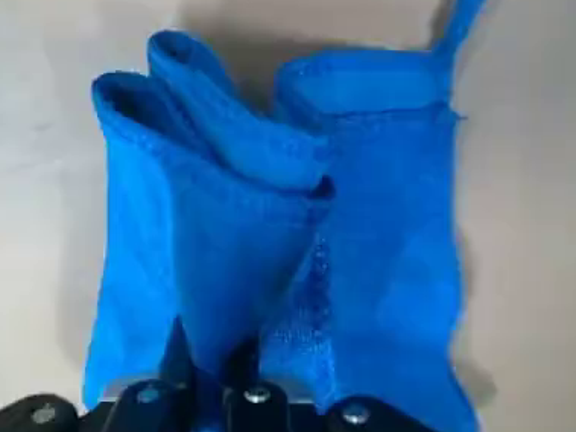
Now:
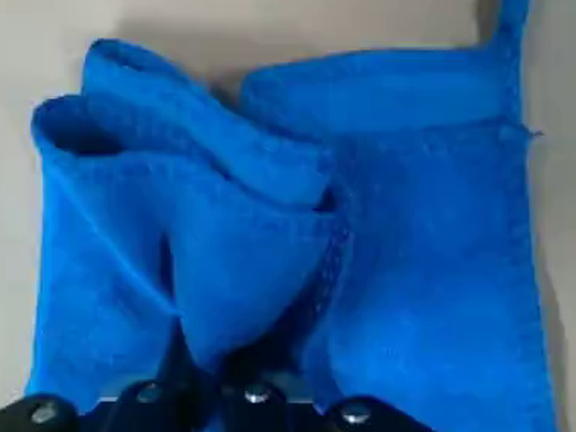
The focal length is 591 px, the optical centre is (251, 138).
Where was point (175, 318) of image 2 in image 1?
moved
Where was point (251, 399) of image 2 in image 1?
on the gripper
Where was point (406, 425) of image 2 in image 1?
on the gripper
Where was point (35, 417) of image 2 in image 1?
on the gripper
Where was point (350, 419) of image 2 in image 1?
on the gripper
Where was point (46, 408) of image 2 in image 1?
on the gripper
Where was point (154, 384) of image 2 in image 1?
on the gripper
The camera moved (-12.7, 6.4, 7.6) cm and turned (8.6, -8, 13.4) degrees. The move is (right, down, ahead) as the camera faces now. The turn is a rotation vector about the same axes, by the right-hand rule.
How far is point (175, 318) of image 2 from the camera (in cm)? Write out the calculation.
Match in image 1: it moved, so can't triangulate
Depth ≈ 14.8 cm
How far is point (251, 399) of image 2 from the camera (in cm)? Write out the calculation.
Match in image 1: it moves with the camera, so can't triangulate
Depth ≈ 10.7 cm
